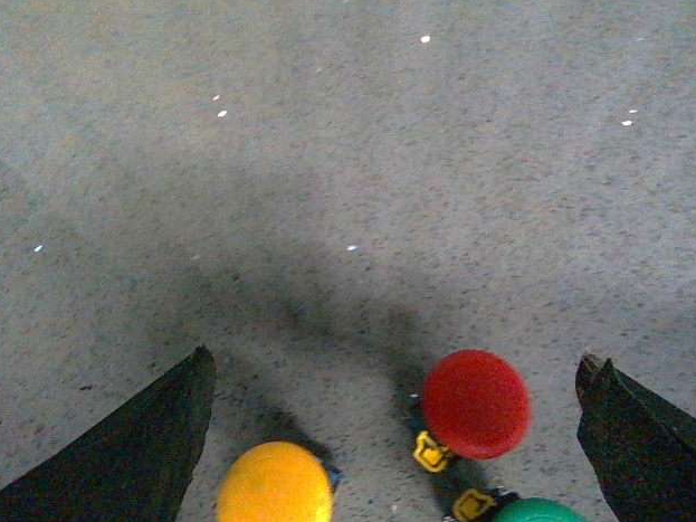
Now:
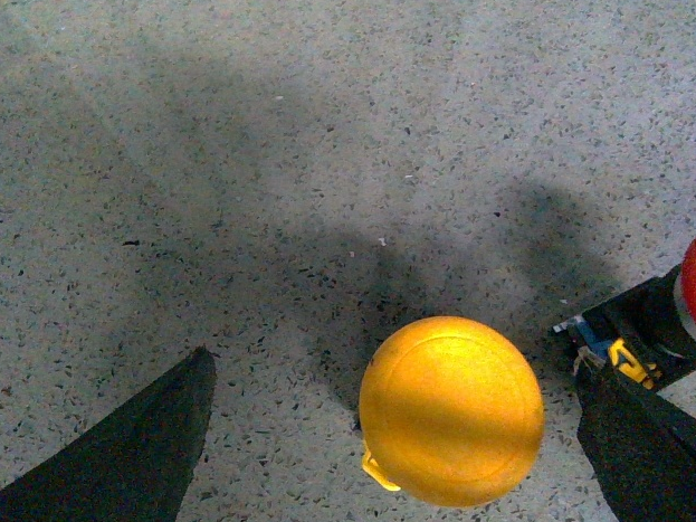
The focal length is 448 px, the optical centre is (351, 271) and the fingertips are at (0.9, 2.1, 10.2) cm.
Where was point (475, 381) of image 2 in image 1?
[279, 494]
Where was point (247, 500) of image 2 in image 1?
out of view
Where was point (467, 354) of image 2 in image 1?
[277, 474]
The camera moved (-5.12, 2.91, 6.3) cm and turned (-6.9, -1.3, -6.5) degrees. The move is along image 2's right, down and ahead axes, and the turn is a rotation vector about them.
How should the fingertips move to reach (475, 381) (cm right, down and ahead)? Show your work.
In image 1: (279, 494)
Lens distortion: small
Corrected for the turn = (279, 494) rotated by (6.9, 1.3, 6.5) degrees = (272, 421)
Disparity in x = 272 - 475 = -203 px
Pixels from centre = 272 - 351 = -79 px
Depth = (focal length * move right - pixels from centre * move ahead) / disparity = (448 * (-5.12) - (-79) * 6.3) / (-203) = (-2293.76 - (-497.7)) / (-203) = -1796.06 / (-203) = 8.8 cm
Right of the camera = (x - centre x) * depth / focal length = (475 - 351) * 8.8 / 448 = 2.4 cm
Down from the camera = (y - centre y) * depth / focal length = (381 - 271) * 8.8 / 448 = 2.2 cm
Offset = (right, down, depth) - fingertips = (2.4, 2.2, 8.8) - (0.9, 2.1, 10.2) = (1.5, 0.1, -1.4) cm
Between the fingers? yes
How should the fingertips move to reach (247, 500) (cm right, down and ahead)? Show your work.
In image 1: out of view, so can't triangulate
Depth by eye ≈ 14.8 cm
Right of the camera = (x - centre x) * depth / focal length = (247 - 351) * 14.8 / 448 = -3.4 cm
Down from the camera = (y - centre y) * depth / focal length = (500 - 271) * 14.8 / 448 = 7.6 cm
Offset = (right, down, depth) - fingertips = (-3.4, 7.6, 14.8) - (0.9, 2.1, 10.2) = (-4.3, 5.5, 4.6) cm
Between the fingers? no
